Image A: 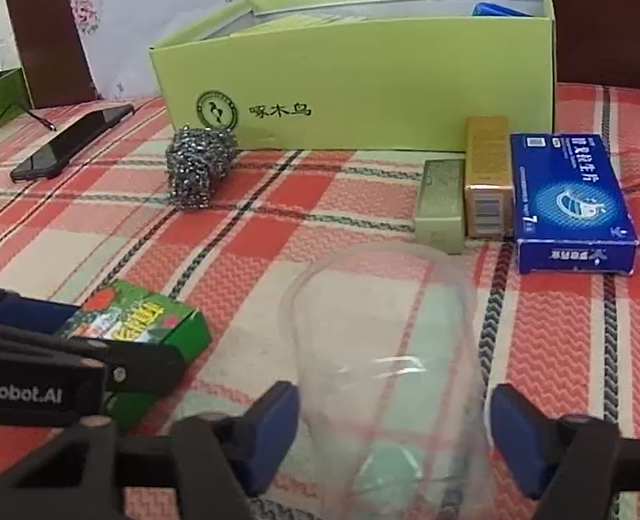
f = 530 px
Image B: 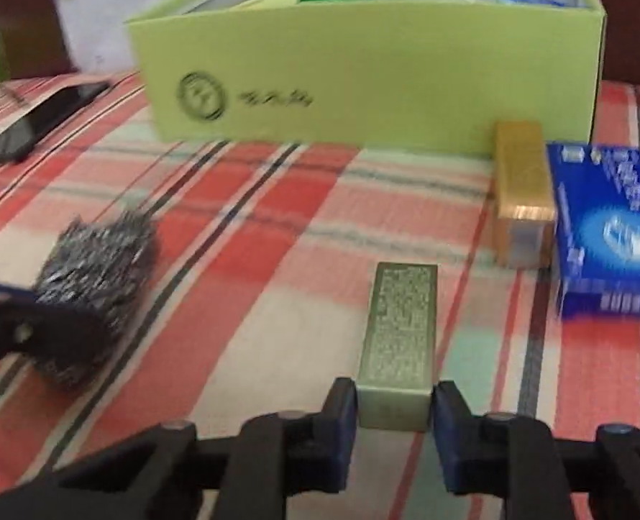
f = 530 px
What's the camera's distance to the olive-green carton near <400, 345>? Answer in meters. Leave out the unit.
0.146
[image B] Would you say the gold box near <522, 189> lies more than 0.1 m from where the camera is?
Yes
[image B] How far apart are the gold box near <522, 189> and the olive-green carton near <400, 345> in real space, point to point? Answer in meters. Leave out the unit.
0.106
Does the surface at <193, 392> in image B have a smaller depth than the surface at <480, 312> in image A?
Yes
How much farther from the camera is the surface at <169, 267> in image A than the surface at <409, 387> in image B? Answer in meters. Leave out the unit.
0.155
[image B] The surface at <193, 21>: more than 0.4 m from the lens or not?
No
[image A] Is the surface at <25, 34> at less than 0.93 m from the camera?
Yes
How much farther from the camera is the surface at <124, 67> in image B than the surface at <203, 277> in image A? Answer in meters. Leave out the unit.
0.281
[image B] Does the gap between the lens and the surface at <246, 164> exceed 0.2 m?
Yes
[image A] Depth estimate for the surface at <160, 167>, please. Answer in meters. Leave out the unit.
0.399
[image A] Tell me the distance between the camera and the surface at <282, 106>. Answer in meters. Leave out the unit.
0.355
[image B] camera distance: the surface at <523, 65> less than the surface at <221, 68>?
Yes
